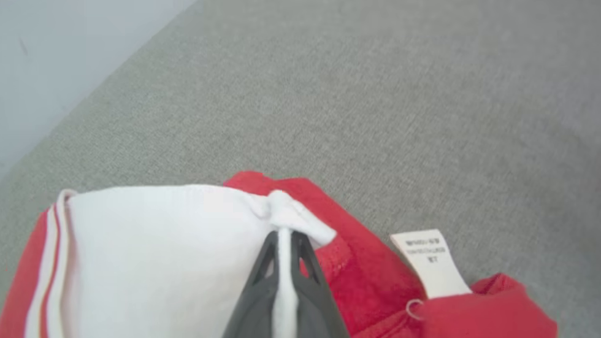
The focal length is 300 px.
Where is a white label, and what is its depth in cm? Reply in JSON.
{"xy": [422, 245], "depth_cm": 12.6}
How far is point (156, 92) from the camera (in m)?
0.235
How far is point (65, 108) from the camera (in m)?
0.379
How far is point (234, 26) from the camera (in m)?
0.256
